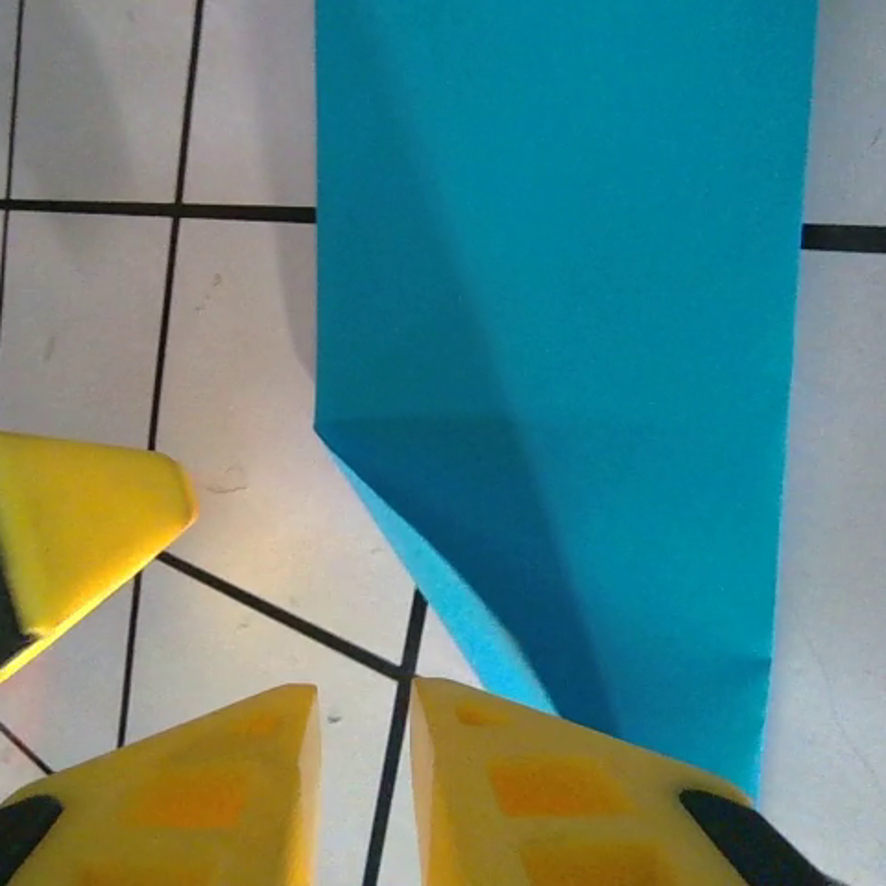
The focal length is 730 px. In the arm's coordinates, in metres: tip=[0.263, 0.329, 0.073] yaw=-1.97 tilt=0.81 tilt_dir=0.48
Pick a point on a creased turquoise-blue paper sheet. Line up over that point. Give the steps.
Creased turquoise-blue paper sheet: pixel (562, 183)
Going straight down, the gripper lands at: (559, 630)
Offset right in the image: about 0.004 m
Offset up in the image: about 0.084 m
Image right, in the arm's axes = (cos(yaw), sin(yaw)) = (cos(-1.97), sin(-1.97)) = (-0.389, -0.921)
Image up, in the arm's axes = (-sin(yaw), cos(yaw)) = (0.921, -0.389)
Move = offset right * image right + offset up * image up = 0.004 * (-0.389, -0.921) + 0.084 * (0.921, -0.389) = (0.076, -0.036) m
Target = tip + move = (0.263, 0.329) + (0.076, -0.036) = (0.339, 0.293) m
Length of the move = sqrt(0.076^2 + (-0.036)^2) = 0.084 m
Already lined up (within 0.02 m)? 0.084 >= 0.02, so no
